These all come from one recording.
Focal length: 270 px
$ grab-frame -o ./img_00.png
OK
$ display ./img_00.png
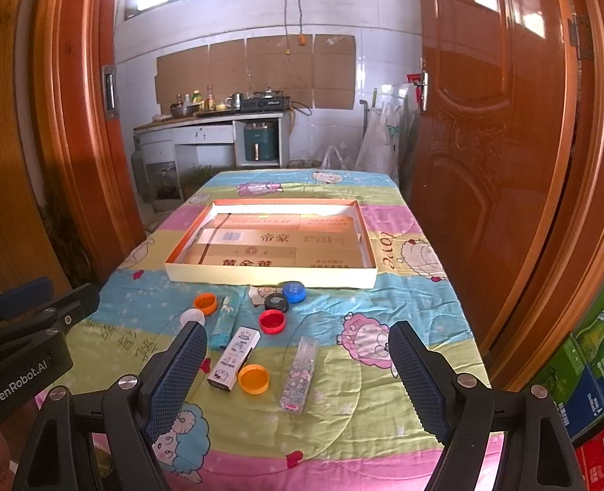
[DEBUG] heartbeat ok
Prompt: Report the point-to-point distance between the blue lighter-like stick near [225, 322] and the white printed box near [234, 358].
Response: 2.2 inches

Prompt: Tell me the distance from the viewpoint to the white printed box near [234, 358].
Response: 10.2 inches

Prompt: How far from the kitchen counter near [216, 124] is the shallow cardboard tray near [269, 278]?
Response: 67.4 inches

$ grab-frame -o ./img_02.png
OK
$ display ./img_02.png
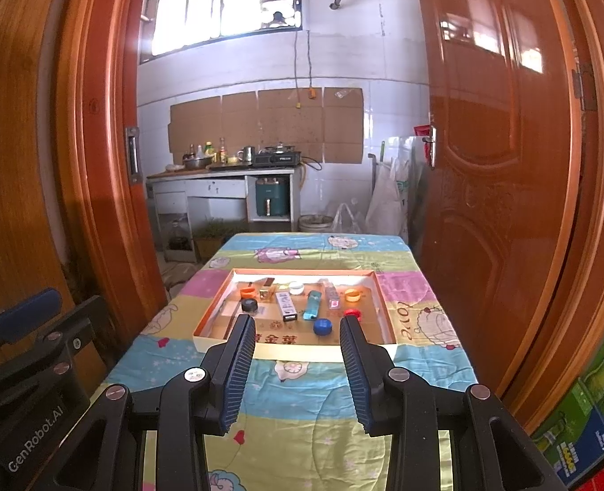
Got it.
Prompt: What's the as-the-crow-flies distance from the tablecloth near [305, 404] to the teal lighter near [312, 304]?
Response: 7.9 inches

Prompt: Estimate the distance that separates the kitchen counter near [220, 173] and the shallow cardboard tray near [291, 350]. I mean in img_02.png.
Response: 67.1 inches

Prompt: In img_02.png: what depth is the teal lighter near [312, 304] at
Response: 18.7 inches

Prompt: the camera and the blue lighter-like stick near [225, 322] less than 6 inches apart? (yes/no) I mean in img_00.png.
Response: no

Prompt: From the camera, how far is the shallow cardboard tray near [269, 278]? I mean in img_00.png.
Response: 14.3 inches

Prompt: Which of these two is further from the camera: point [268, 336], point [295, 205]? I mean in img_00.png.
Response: point [295, 205]

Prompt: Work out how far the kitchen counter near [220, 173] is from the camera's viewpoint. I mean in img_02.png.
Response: 72.1 inches

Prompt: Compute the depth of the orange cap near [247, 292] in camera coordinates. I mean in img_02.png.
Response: 20.8 inches

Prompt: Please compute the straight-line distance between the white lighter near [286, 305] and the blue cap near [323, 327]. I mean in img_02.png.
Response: 3.3 inches

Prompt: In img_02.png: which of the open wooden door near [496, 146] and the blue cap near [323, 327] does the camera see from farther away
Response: the open wooden door

